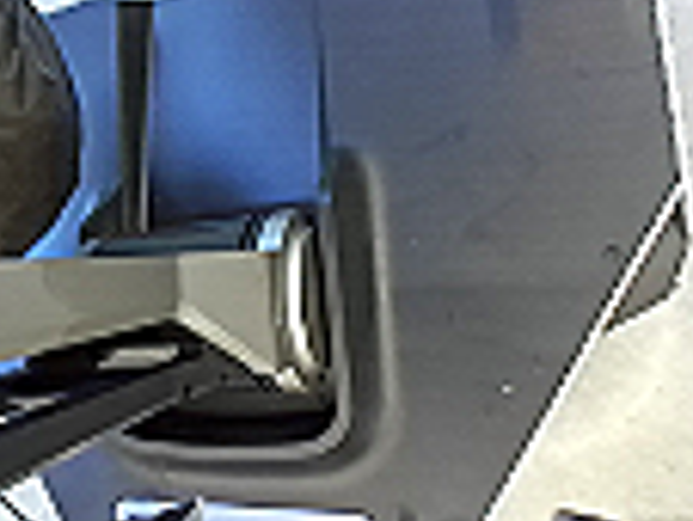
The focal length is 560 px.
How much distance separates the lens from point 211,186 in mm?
470

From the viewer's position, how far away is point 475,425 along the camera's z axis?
40.2 centimetres

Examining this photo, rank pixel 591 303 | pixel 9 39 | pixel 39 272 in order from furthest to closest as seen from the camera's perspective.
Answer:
pixel 591 303 → pixel 9 39 → pixel 39 272

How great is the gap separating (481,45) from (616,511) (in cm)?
55.0

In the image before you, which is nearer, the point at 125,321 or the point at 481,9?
the point at 125,321

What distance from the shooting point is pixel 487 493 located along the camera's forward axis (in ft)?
1.188

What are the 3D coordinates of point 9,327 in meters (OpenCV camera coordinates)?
(-0.116, 0.023, 0.181)

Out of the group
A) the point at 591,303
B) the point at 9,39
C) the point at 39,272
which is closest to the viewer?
the point at 39,272

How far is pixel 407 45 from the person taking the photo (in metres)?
0.406

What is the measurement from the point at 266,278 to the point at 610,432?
51.3 cm

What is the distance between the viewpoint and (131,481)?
44.6 centimetres

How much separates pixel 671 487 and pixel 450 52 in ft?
1.800

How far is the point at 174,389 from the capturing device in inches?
10.11

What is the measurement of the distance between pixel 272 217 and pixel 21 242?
15.5cm

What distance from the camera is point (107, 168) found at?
0.468 metres

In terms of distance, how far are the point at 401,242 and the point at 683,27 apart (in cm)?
45.3

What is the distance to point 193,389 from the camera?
0.272 metres

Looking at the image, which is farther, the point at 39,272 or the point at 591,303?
the point at 591,303

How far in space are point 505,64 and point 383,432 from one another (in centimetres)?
27.0

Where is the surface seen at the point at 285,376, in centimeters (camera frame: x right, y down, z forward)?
(-3.8, 7.2, 34.0)

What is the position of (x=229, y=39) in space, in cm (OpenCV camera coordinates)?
(-10.4, -19.8, 49.1)

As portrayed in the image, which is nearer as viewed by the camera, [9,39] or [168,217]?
[9,39]

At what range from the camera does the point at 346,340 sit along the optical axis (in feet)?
1.220
